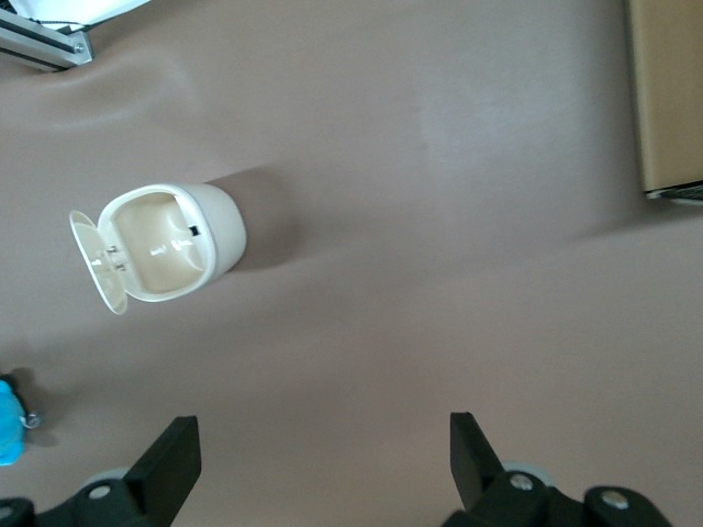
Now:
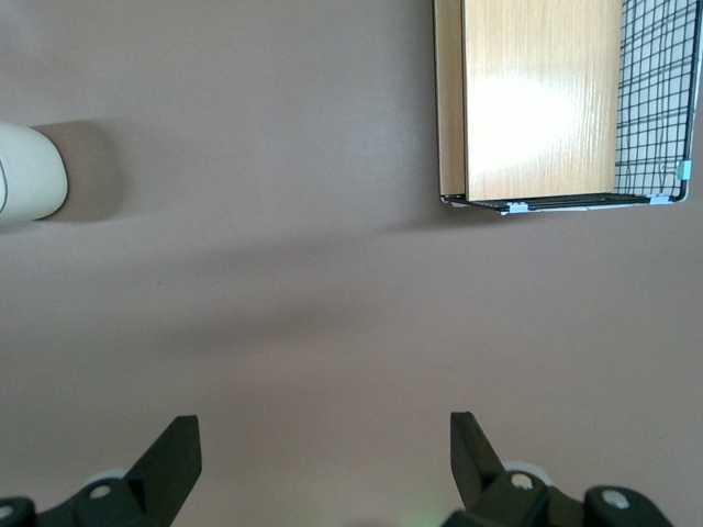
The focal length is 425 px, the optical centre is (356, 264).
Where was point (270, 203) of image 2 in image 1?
[453, 224]
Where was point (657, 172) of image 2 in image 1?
out of view
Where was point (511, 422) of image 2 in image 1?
out of view
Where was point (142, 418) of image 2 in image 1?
[336, 454]
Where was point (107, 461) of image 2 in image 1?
[305, 496]
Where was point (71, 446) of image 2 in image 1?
[271, 484]
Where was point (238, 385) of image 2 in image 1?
[432, 414]
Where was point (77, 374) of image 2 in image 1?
[270, 416]
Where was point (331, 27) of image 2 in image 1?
[505, 26]
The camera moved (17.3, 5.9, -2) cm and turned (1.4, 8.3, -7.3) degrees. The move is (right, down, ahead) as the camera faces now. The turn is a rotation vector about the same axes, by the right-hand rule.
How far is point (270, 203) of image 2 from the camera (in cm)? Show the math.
In image 1: (453, 224)
Lens distortion: small
With the camera's turn undone = (453, 224) rotated by (-1.4, -8.3, 7.3) degrees = (393, 244)
Shift in x = 393 - 270 = 123 px
Pixels from centre = 393 - 356 = 37 px
Depth = (focal length * move right - pixels from centre * move ahead) / shift = (425 * 17.3 - 37 * (-2)) / 123 = (7352.5 - (-74)) / 123 = 7426.5 / 123 = 60.4 cm
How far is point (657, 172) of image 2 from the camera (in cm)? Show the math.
In image 1: out of view, so can't triangulate
Depth by eye ~ 39.2 cm
